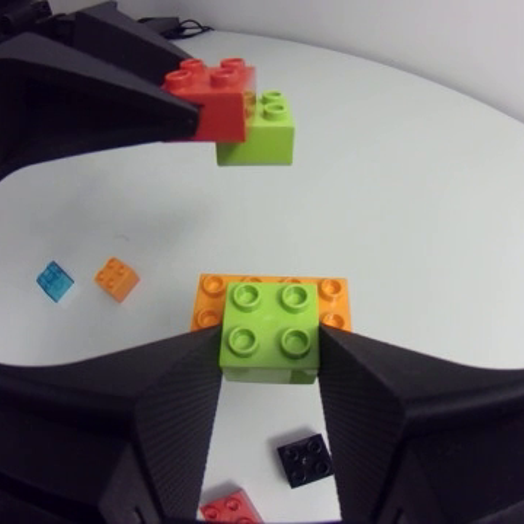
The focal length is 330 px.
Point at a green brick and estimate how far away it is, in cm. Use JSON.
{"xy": [268, 351], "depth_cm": 10.1}
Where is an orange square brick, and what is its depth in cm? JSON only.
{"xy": [117, 277], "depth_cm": 28.3}
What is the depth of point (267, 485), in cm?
18.8
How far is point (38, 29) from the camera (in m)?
0.093
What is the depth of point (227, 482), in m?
0.190
